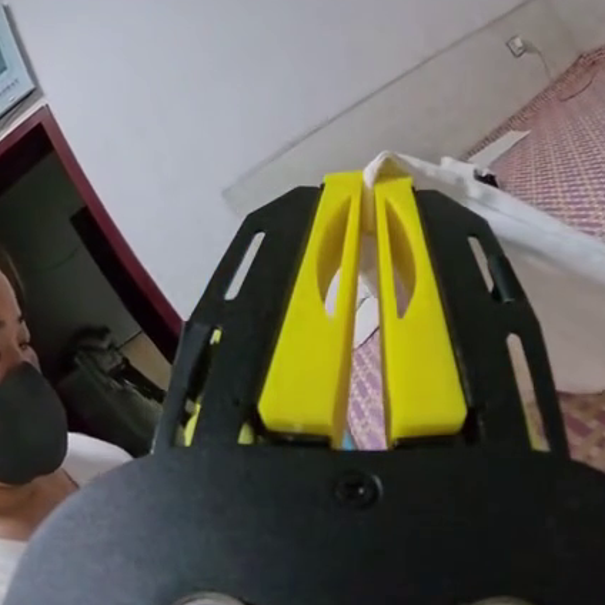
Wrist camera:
If you measured straight from point (151, 276) to point (331, 160) with a ruler, what would you get, in m?
0.94m
Looking at this photo, what's the depth of point (104, 96), in m?
1.52m
Can you tell how far point (363, 56) is from the camera, in m?
1.47m
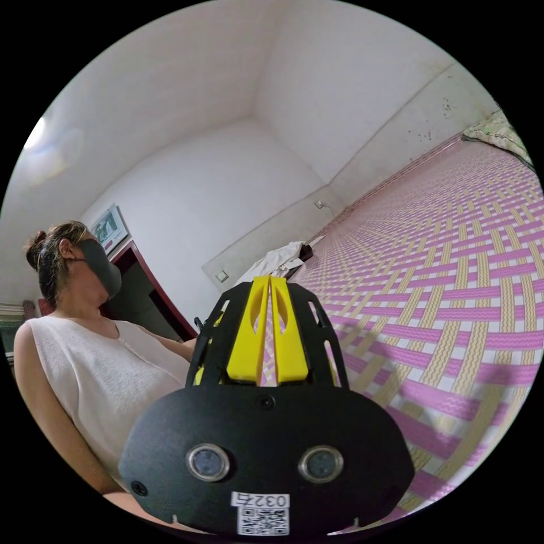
If you measured straight from point (300, 192) to point (226, 179) with a ruler, what would you get, in m?
0.89m
Looking at this photo, what's the depth of point (179, 265), in m?
1.49m
Can you tell how far point (300, 192) is from the camera, in m?
1.77m
